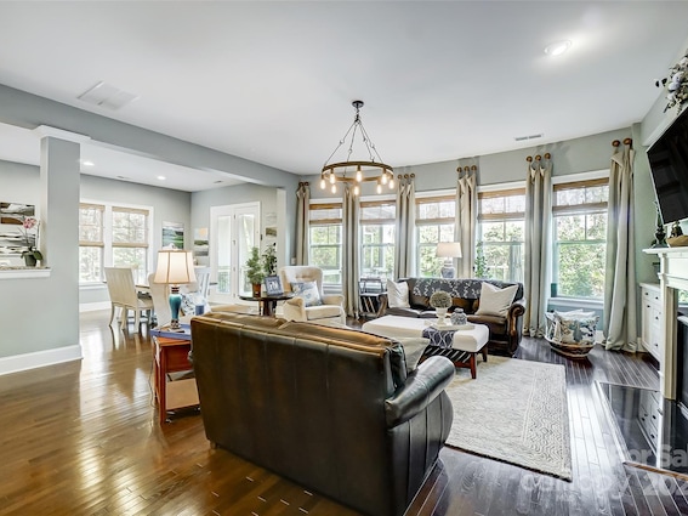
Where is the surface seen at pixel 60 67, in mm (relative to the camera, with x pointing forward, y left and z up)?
(3264, 2581, 1734)

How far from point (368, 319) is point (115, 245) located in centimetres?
595

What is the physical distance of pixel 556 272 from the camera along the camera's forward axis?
18.1 ft

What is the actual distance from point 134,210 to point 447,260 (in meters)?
7.13

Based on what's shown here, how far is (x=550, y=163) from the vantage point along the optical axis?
5.33 m

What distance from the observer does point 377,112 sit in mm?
4223

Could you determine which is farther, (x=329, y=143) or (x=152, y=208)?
(x=152, y=208)

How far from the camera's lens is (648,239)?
14.9 ft

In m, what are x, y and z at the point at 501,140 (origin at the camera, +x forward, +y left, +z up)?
(5.23, -2.33, 1.74)

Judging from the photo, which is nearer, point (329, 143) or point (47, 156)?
point (47, 156)

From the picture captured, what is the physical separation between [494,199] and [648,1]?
3.67m

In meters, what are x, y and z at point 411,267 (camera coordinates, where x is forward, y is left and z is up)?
(6.52, -1.25, -0.18)

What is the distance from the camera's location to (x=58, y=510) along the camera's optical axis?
1.73m

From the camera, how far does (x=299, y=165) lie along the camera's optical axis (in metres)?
6.75

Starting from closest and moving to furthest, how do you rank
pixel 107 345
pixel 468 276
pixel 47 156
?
pixel 47 156, pixel 107 345, pixel 468 276

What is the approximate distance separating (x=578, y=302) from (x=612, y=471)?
3.81 meters

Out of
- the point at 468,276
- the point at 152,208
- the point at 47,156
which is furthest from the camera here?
the point at 152,208

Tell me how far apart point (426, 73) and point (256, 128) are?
2.42 meters

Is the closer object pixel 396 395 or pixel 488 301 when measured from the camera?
pixel 396 395

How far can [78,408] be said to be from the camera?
289 cm

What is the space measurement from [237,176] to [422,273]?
3779mm

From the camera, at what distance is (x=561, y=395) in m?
3.14

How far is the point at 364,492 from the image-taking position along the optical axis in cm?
164
